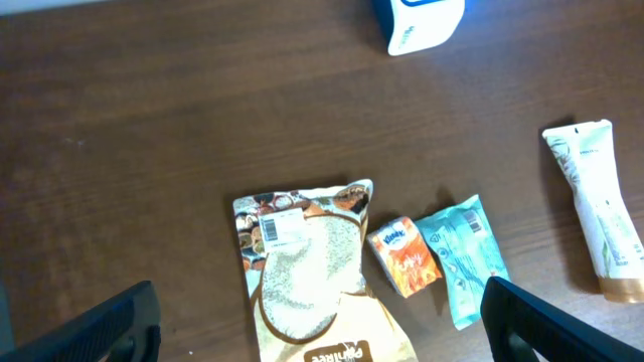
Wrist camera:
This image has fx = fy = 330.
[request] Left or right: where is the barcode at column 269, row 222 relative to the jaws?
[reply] Should be left.
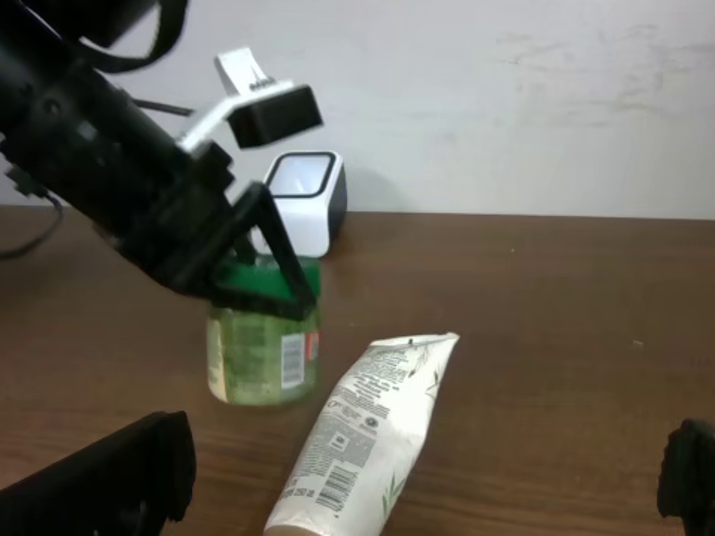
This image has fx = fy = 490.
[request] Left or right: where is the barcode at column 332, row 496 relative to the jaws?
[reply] Should be left.
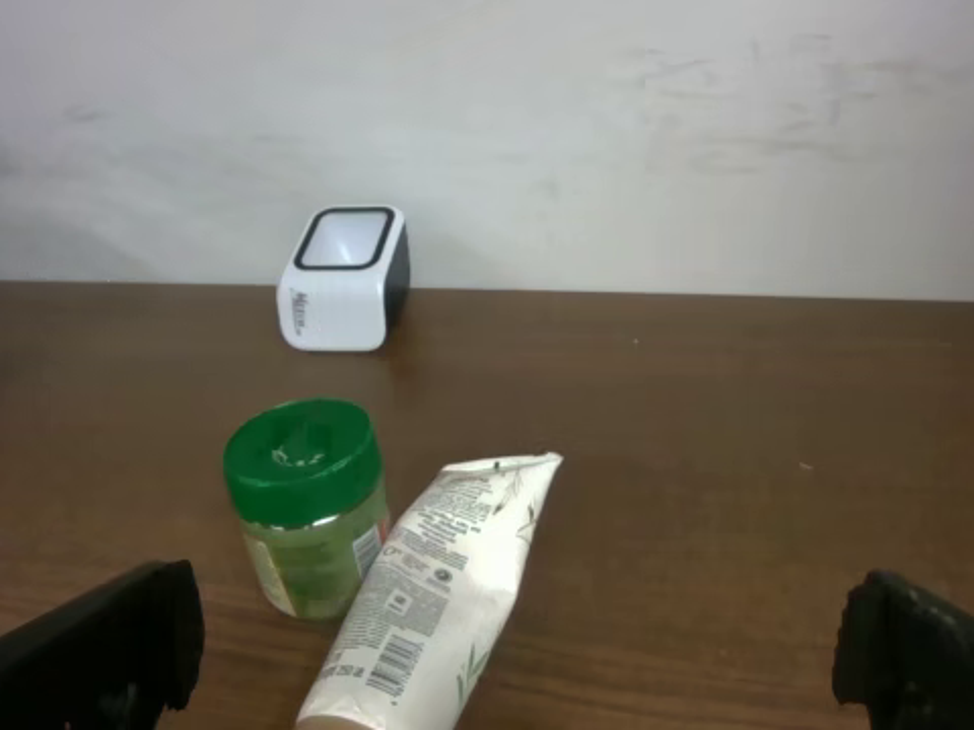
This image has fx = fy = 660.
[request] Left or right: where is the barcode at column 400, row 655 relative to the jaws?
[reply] Should be left.
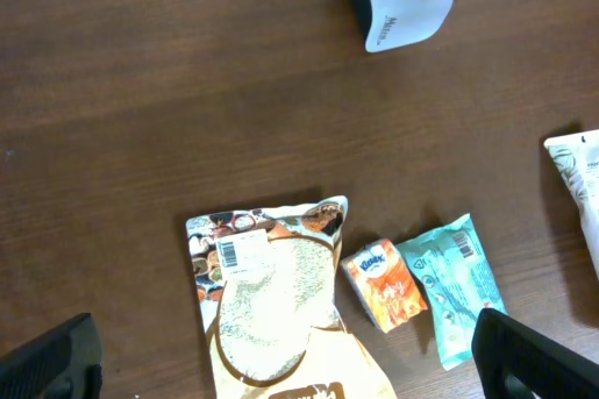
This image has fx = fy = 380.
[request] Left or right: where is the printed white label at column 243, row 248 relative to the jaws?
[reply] Should be left.
